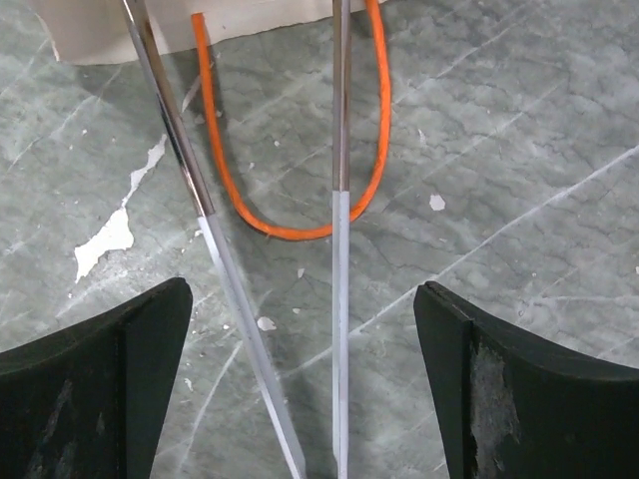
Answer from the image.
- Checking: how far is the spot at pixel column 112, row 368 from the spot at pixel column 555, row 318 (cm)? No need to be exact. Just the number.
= 19
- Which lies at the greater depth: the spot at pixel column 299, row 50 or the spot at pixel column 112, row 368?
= spot at pixel column 299, row 50
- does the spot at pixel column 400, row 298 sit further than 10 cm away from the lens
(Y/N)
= Y.
